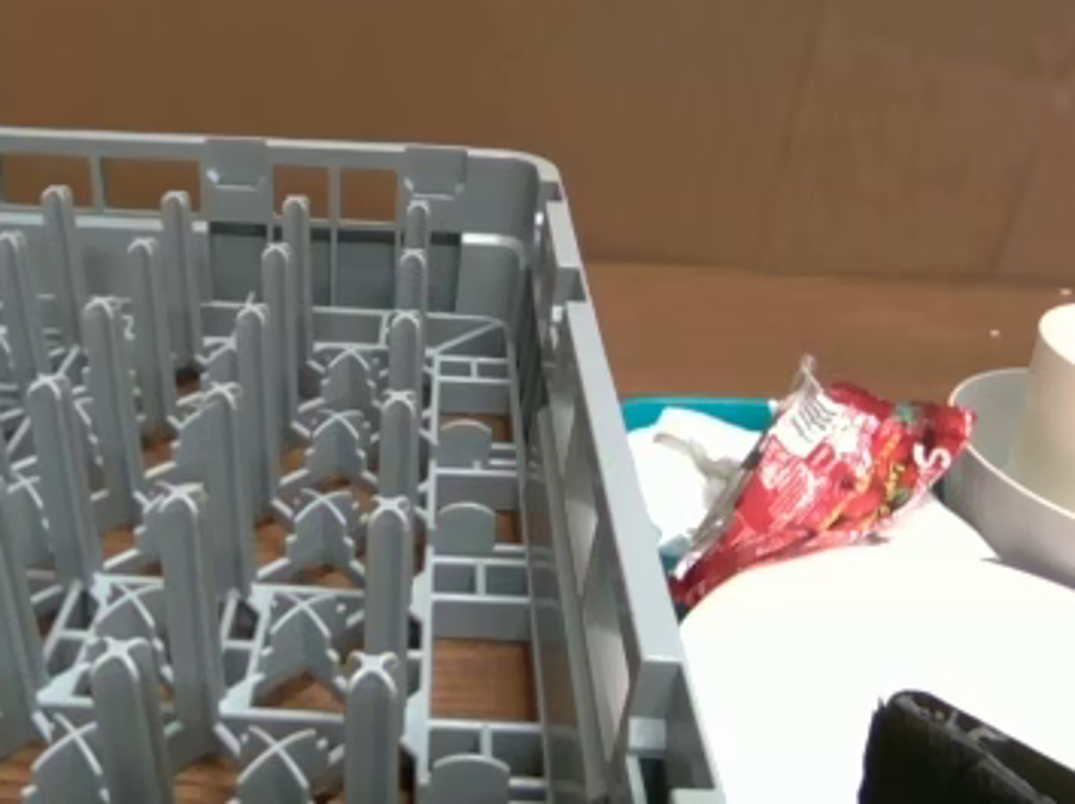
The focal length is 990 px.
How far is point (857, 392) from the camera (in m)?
0.375
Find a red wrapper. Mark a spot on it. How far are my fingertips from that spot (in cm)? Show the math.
Where the fingertips would meet: at (386, 731), depth ≈ 9.5 cm
Red wrapper: at (851, 459), depth ≈ 35.3 cm
Forward = object depth - fingertip depth = 35.3 - 9.5 = 25.8 cm
Right of the fingertips ≈ 16.4 cm
Down from the fingertips ≈ -0.6 cm
Total distance = √(forward² + right² + down²) = √(25.8² + 16.4² + (-0.6)²) = 30.6 cm
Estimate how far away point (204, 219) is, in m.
0.482
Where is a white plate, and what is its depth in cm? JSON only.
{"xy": [836, 632], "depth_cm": 31.6}
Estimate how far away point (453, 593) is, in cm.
33.6
